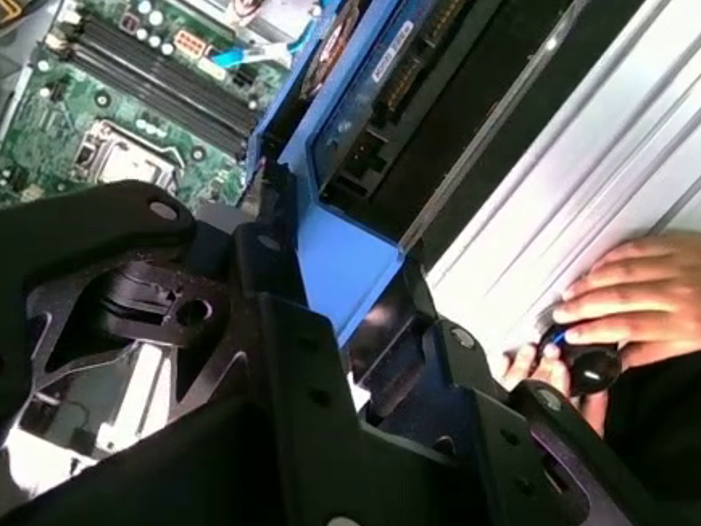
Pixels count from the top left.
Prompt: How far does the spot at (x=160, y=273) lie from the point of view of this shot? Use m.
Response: roughly 0.102 metres

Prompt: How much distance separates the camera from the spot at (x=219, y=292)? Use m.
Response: roughly 0.109 metres

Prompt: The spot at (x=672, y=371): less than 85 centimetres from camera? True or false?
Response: true

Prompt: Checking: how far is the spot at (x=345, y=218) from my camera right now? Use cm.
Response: roughly 14.2 centimetres

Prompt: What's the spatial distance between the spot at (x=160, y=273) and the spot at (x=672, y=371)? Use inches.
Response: roughly 23.9 inches

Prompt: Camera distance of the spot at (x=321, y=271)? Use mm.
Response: roughly 144 millimetres

